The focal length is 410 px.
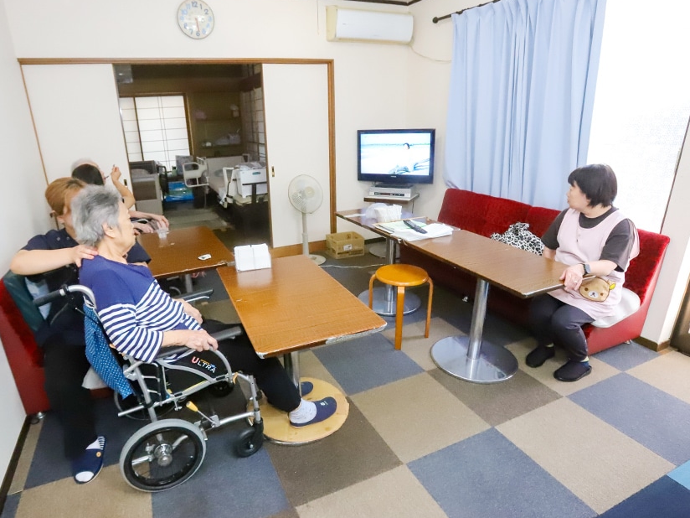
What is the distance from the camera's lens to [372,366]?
2570 mm

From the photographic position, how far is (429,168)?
4156 mm

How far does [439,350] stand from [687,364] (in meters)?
1.47

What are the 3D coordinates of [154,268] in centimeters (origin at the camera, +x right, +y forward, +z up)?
(-102, 216, -5)

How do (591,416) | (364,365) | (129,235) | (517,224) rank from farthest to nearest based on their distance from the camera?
(517,224), (364,365), (591,416), (129,235)

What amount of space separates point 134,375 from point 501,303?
239cm

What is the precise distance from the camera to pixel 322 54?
4.13 metres

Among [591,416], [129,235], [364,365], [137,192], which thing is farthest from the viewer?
[137,192]

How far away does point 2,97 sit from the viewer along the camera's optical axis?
2578 millimetres

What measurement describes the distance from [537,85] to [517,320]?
68.6 inches

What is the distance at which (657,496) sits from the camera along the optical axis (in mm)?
1448

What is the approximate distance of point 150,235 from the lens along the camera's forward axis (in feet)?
9.16

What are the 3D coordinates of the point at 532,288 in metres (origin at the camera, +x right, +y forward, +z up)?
(0.84, 1.89, -0.13)

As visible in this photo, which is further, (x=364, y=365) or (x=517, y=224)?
(x=517, y=224)

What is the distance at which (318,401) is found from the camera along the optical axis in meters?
2.17

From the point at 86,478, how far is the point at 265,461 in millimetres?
756

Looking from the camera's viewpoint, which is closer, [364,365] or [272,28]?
[364,365]

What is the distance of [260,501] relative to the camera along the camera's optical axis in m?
1.65

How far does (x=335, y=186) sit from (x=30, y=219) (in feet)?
9.25

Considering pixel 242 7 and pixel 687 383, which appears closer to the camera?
pixel 687 383

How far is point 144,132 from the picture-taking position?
7804 mm

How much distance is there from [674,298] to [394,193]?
2.43m

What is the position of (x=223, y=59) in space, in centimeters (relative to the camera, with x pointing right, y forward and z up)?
(-112, 372, 181)
